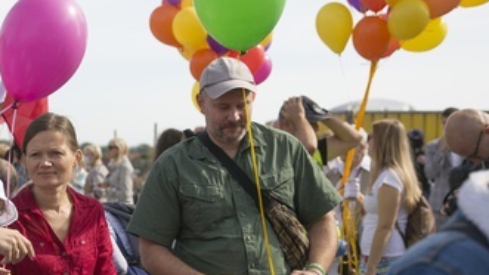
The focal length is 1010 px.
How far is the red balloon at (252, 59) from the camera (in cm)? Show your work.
Endpoints: (245, 64), (263, 48)
Actual span ≈ 18.2 cm
Apparent span = √((263 - 245)² + (64 - 48)²) = 24 px
Depth = focal length · actual span / apparent span = 1010 · 18.2 / 24 = 765.9 cm
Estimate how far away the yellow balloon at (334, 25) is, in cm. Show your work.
Endpoints: (335, 1), (335, 54)
Actual span ≈ 38.1 cm
Apparent span = 54 - 1 = 53 px
Depth = focal length · actual span / apparent span = 1010 · 38.1 / 53 = 726.1 cm
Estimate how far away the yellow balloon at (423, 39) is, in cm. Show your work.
Endpoints: (403, 49), (443, 19)
Actual span ≈ 38.5 cm
Apparent span = √((443 - 403)² + (49 - 19)²) = 50 px
Depth = focal length · actual span / apparent span = 1010 · 38.5 / 50 = 777.7 cm
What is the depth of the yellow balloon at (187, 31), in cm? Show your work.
Endpoints: (181, 8), (202, 48)
Actual span ≈ 33.8 cm
Apparent span = √((202 - 181)² + (48 - 8)²) = 45 px
Depth = focal length · actual span / apparent span = 1010 · 33.8 / 45 = 758.6 cm
